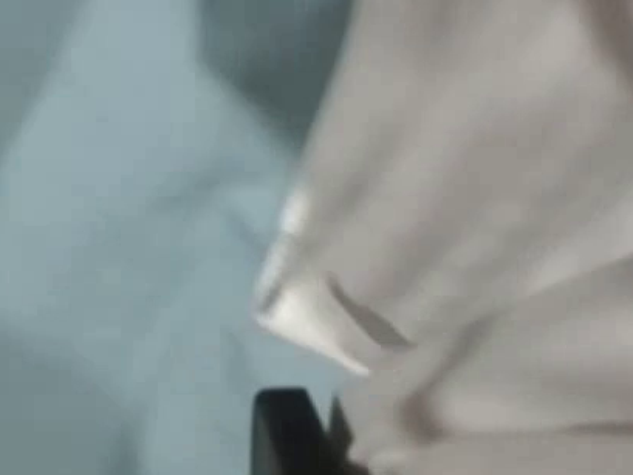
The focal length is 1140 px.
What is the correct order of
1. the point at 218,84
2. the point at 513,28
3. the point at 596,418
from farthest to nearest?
1. the point at 218,84
2. the point at 513,28
3. the point at 596,418

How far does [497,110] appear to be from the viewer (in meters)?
0.236

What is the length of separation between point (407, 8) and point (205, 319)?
0.460 feet

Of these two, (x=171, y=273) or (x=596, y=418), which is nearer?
(x=596, y=418)

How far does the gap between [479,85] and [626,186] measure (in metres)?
0.034

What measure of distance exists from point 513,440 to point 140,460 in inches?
10.43

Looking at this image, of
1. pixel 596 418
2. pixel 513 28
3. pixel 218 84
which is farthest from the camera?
pixel 218 84

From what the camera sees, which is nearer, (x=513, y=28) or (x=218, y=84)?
(x=513, y=28)

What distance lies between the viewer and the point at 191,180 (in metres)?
0.320

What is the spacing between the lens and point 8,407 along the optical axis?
0.389 meters

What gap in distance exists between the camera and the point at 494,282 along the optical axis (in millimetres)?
253

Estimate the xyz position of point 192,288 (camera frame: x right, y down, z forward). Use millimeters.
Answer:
(-37, 15, 340)

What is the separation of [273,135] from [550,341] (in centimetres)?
16.6

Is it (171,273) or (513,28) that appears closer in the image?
(513,28)

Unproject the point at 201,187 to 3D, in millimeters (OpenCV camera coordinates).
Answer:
(-32, -14, 320)

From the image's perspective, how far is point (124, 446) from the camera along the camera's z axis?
15.06 inches

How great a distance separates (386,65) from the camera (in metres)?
0.239

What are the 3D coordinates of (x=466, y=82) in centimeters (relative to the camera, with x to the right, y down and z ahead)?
(2.8, -3.0, 23.6)

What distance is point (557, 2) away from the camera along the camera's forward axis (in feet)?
0.735

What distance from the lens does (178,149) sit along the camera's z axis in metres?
0.316

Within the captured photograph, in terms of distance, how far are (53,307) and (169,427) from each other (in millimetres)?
56

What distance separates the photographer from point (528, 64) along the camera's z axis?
0.755ft
